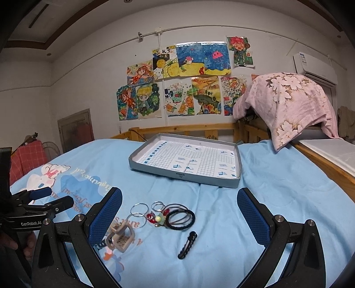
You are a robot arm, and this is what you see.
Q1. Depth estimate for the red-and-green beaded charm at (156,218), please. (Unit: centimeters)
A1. About 24.2 cm.

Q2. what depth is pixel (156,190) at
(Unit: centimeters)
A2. The camera is 35.9 cm from pixel (156,190).

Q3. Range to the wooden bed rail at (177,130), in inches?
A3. It's about 50.1 in away.

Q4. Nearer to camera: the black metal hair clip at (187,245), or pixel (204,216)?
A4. Going with the black metal hair clip at (187,245).

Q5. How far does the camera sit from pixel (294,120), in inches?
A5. 14.8 in or so.

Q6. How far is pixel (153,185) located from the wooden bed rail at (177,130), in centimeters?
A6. Best guess: 94.2 cm.

